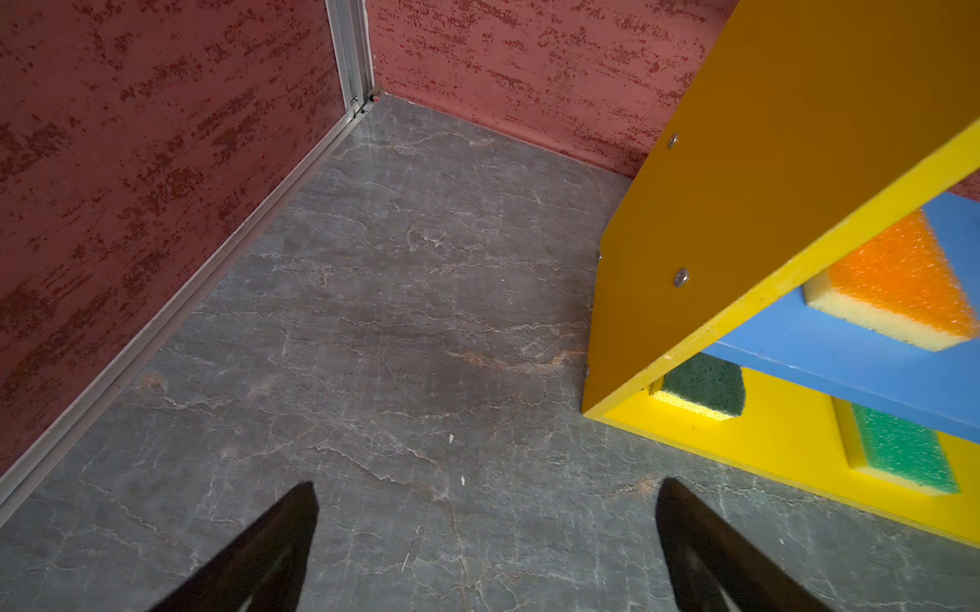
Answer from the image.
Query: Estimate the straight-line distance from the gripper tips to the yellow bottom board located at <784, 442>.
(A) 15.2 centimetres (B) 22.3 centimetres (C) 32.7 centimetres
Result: (C) 32.7 centimetres
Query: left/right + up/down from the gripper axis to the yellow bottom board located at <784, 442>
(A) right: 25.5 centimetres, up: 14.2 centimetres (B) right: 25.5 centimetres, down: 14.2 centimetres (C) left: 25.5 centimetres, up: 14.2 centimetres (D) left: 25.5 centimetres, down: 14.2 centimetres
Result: (B) right: 25.5 centimetres, down: 14.2 centimetres
